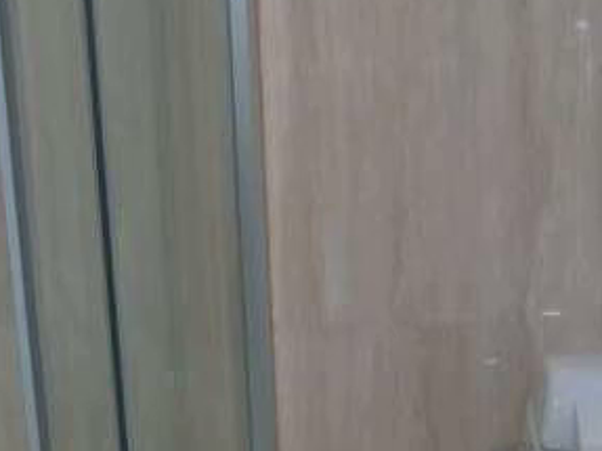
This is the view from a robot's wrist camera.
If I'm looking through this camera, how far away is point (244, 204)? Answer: ~96.0 cm
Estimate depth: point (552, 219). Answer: ~91.6 cm
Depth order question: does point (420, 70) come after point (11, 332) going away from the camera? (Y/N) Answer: N
